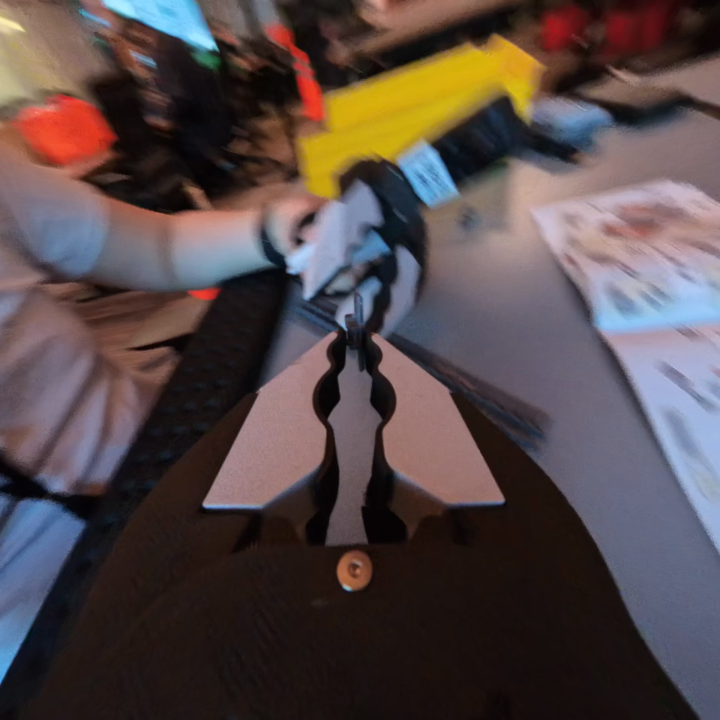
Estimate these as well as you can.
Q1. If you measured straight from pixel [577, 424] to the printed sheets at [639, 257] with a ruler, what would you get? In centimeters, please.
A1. Around 14.7 cm, point to point.

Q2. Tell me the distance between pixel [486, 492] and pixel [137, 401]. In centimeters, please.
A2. Roughly 39.0 cm in a straight line.

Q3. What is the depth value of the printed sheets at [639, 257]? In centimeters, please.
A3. Looks like 22.8 cm.

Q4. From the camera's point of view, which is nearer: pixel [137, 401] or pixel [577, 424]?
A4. It's pixel [577, 424].

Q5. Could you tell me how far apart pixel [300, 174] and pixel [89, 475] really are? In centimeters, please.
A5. Just about 284.1 cm.

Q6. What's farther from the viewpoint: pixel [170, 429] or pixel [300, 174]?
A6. Pixel [300, 174] is more distant.

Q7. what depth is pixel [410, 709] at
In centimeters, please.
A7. About 3.7 cm from the camera.

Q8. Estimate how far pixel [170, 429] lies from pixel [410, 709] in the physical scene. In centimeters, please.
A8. Somewhere around 26.0 cm.

